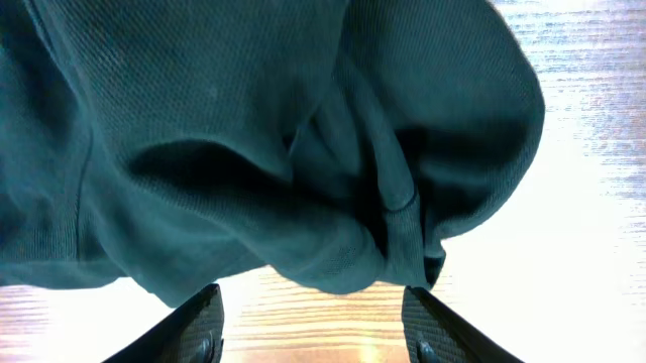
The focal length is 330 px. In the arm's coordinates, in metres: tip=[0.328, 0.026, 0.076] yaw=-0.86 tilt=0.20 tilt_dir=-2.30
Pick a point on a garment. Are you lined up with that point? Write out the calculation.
Garment: at (346, 129)
Where the gripper would land: (316, 175)
Error right in the picture ≈ 0.013 m
Error up in the picture ≈ 0.020 m
Picture right, in the arm's axes = (cos(yaw), sin(yaw)) = (cos(-0.86), sin(-0.86)) = (0.652, -0.758)
Picture up, in the arm's axes = (-sin(yaw), cos(yaw)) = (0.758, 0.652)
Move = error right × picture right + error up × picture up = 0.013 × (0.652, -0.758) + 0.020 × (0.758, 0.652) = (0.024, 0.003) m
New position = tip + move = (0.328, 0.026) + (0.024, 0.003) = (0.352, 0.029) m
Distance to move = √(0.024² + 0.003²) = 0.024 m
Lined up (within 0.02 m)? 0.024 ≥ 0.02, so no
